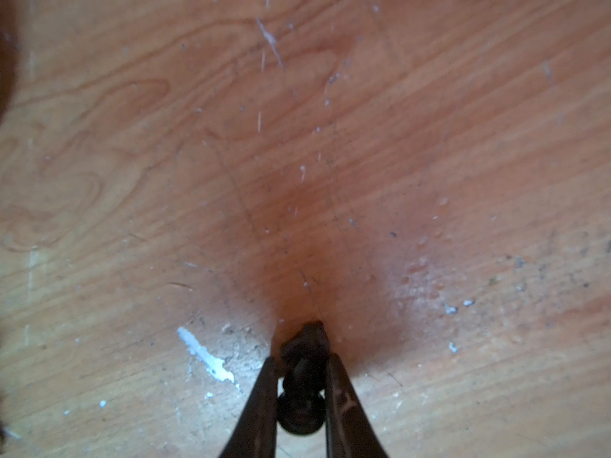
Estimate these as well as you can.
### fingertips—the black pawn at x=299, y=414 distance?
1.3 cm

